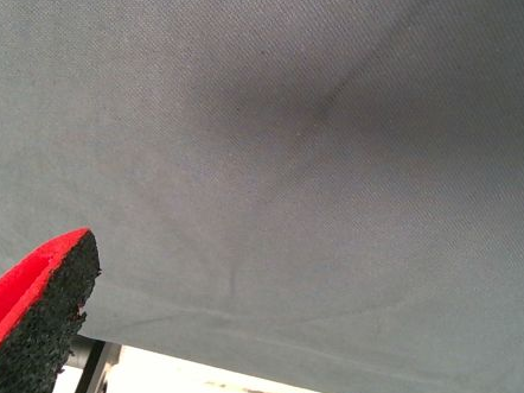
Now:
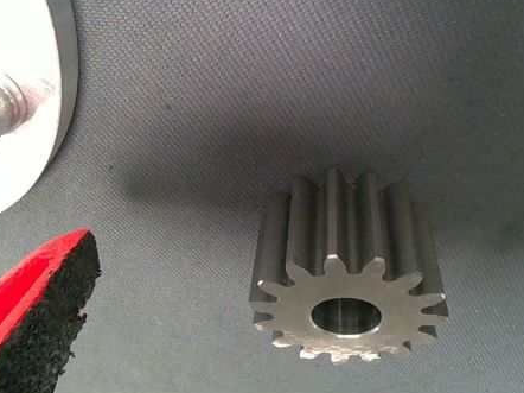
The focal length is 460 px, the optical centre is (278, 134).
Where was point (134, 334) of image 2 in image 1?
[53, 53]
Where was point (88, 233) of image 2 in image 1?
on the gripper
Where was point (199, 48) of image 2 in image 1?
out of view
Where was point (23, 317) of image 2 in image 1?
on the gripper
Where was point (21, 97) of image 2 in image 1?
out of view
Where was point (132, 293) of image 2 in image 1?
out of view
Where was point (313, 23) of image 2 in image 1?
out of view
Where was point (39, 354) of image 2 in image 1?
on the gripper
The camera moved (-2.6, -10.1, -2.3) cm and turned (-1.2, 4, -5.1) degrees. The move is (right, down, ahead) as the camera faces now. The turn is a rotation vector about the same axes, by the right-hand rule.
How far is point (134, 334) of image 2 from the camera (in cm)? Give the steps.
Match in image 1: (53, 53)
Lens distortion: small
With the camera's turn undone = (53, 53) rotated by (1.2, -4, 5.1) degrees = (20, 18)
Parallax in y = 18 - 334 = -316 px
Pixels from centre = 18 - 134 = -116 px
Depth = (focal length * move down - pixels from centre * move ahead) / parallax = (460 * (-10.1) - (-116) * (-2.3)) / (-316) = (-4646 - 266.8) / (-316) = -4912.8 / (-316) = 15.5 cm
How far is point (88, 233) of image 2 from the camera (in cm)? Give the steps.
Match in image 1: it moves with the camera, so can't triangulate
Depth: about 9.2 cm
